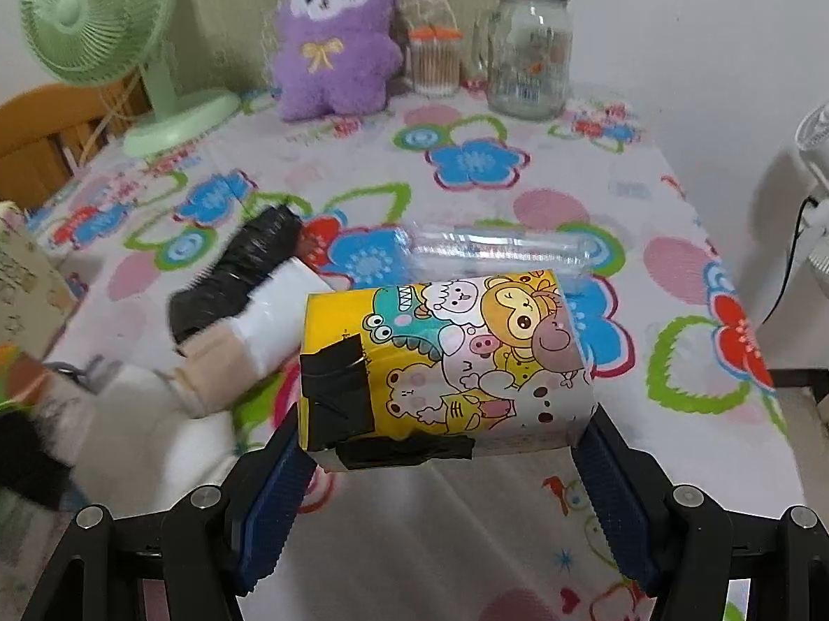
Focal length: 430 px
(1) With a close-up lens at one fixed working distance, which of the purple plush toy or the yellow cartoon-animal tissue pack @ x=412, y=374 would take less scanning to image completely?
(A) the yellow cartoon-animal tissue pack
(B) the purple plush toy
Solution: A
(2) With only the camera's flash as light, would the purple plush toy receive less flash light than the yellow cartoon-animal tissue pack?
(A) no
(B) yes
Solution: B
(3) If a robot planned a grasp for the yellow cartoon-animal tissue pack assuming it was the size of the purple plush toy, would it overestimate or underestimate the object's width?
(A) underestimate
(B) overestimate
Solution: B
